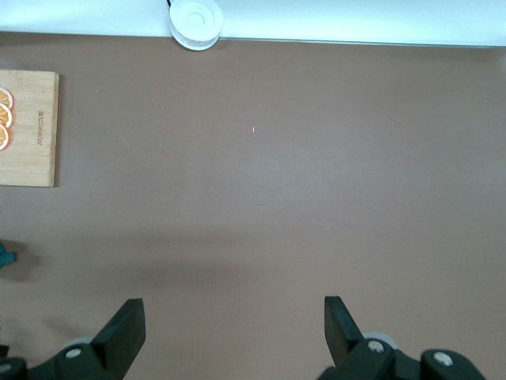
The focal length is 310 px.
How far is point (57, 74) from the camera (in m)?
0.621
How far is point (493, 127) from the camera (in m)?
0.646
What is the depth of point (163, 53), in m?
0.637
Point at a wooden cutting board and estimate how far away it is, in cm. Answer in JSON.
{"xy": [27, 158], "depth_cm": 61.1}
